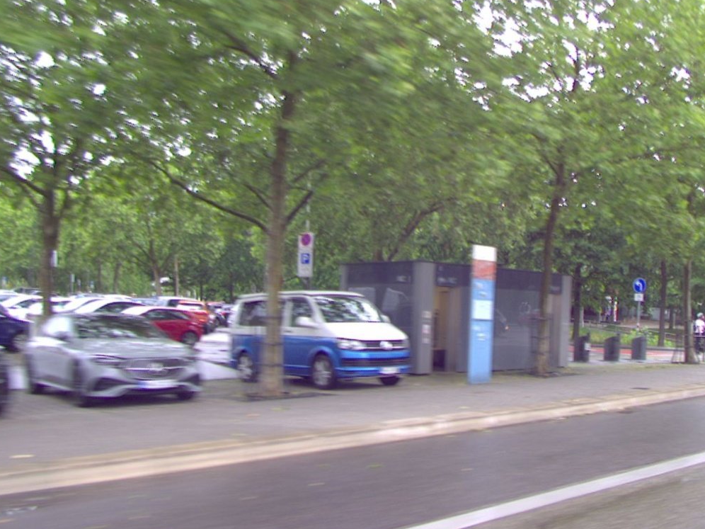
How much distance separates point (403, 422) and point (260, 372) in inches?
152

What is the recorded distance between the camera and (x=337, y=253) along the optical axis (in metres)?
35.5

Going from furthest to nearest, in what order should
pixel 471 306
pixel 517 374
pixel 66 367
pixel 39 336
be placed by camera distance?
1. pixel 517 374
2. pixel 471 306
3. pixel 39 336
4. pixel 66 367

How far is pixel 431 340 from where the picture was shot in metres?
19.6

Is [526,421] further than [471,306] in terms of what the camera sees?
No

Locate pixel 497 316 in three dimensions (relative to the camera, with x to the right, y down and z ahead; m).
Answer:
(3.75, 1.31, 17.98)

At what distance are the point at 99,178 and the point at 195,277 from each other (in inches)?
1998

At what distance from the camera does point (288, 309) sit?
14.7 m

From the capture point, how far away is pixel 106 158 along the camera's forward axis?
2698 cm

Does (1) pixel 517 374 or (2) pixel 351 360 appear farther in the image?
(1) pixel 517 374

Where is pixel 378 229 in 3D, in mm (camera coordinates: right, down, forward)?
(1218, -1519, 32880)

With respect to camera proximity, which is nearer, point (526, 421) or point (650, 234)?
point (526, 421)

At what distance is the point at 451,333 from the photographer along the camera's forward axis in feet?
56.9

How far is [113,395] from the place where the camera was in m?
10.3

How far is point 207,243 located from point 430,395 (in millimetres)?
49679

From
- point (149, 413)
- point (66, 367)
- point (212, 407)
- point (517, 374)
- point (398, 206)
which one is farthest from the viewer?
point (398, 206)

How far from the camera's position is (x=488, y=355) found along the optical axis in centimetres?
1780

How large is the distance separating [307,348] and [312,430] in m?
5.72

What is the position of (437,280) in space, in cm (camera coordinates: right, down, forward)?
(203, 37, 1662)

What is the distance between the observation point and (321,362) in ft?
44.4

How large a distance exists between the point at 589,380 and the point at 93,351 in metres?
9.87

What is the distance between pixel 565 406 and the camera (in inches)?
435

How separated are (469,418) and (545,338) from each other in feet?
26.1
